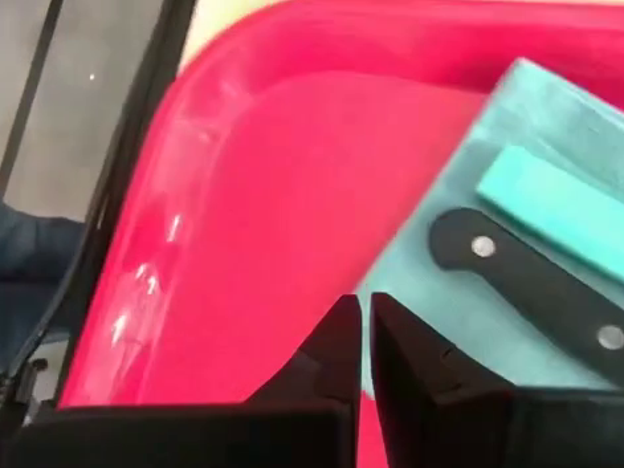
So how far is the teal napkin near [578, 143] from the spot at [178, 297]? 154 mm
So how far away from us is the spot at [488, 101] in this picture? 131 mm
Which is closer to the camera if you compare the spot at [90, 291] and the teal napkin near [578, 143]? the teal napkin near [578, 143]
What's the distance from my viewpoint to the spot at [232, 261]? 172 mm
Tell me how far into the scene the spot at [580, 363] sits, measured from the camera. 114 mm
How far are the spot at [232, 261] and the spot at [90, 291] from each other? 71 mm
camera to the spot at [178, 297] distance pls 180 mm
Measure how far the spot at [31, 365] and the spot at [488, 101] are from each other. 204 mm
